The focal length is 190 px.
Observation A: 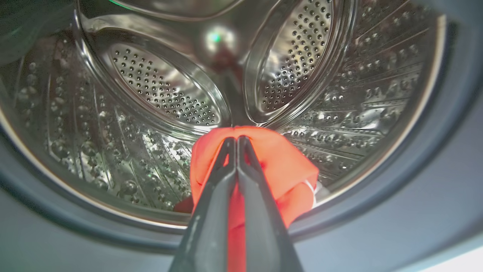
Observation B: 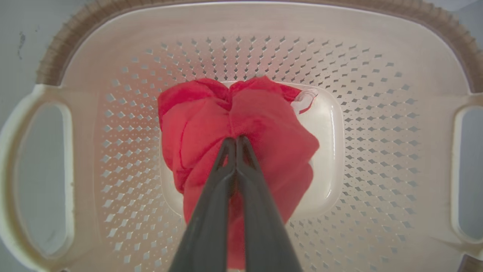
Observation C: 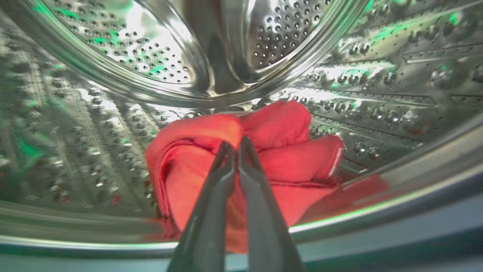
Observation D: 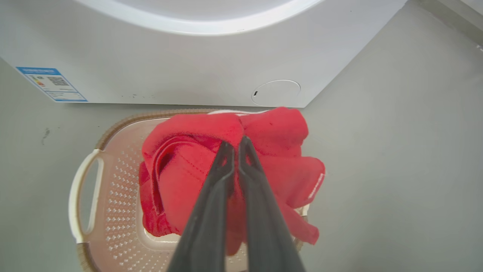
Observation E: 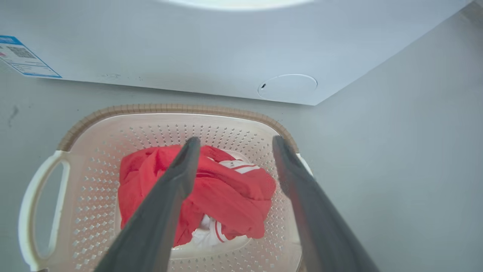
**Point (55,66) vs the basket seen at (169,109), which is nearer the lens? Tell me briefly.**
Should be the basket seen at (169,109).

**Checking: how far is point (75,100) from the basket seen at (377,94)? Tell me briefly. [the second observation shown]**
It's about 26.9 cm.

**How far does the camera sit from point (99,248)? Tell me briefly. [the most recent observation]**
Approximately 25.4 cm.

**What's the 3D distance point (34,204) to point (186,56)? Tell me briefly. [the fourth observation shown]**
I get 41.4 cm.

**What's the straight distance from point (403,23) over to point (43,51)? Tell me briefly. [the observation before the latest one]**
My estimate is 127.8 cm.

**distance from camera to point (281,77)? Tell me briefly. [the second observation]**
22.8 cm, roughly.

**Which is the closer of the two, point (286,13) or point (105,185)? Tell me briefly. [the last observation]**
Going with point (286,13).

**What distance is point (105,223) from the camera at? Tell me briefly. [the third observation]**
About 14.8 cm.

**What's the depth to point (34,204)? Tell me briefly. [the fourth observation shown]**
Approximately 34.5 cm.

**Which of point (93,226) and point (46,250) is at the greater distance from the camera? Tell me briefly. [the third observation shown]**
The farther one is point (93,226).

